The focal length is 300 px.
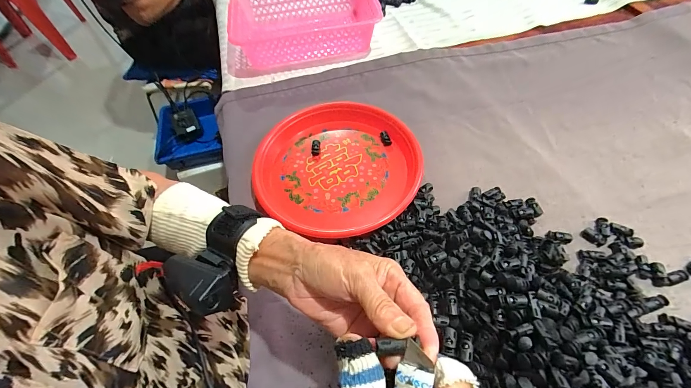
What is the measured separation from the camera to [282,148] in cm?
50.9

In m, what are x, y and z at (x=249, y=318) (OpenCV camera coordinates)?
(-0.117, 0.151, 0.371)

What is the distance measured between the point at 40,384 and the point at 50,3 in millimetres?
2429

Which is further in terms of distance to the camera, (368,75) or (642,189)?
(368,75)

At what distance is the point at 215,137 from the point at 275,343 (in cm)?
77.6

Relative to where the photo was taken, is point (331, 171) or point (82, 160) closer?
point (82, 160)

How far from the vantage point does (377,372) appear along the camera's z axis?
179 mm

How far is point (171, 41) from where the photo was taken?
0.953m

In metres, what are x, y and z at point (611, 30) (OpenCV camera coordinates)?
(0.583, -0.358, 0.667)

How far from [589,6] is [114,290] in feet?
3.400

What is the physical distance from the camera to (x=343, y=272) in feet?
0.695

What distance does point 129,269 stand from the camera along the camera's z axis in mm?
286

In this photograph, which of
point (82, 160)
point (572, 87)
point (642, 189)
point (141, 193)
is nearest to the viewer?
point (82, 160)

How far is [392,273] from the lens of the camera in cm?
22.9

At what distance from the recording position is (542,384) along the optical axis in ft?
0.897

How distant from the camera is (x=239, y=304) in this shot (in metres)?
0.369

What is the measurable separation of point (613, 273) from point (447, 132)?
0.973 feet

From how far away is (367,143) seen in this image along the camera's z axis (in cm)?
52.2

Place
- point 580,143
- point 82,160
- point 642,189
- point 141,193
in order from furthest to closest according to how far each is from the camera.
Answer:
point 580,143 → point 642,189 → point 141,193 → point 82,160

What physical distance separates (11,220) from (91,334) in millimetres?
91

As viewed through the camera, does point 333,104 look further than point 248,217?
Yes

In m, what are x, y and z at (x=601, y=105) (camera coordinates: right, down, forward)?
(0.464, -0.161, 0.552)

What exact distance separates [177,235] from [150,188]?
0.053m
